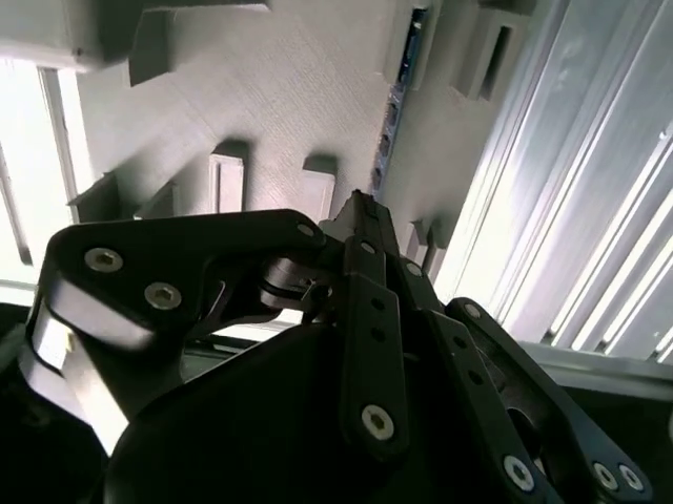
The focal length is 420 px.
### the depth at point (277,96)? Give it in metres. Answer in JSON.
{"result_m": 0.203}

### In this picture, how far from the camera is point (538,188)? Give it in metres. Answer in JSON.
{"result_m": 0.229}

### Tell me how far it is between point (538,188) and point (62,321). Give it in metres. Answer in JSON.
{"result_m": 0.228}

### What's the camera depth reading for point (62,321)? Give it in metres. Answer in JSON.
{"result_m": 0.073}

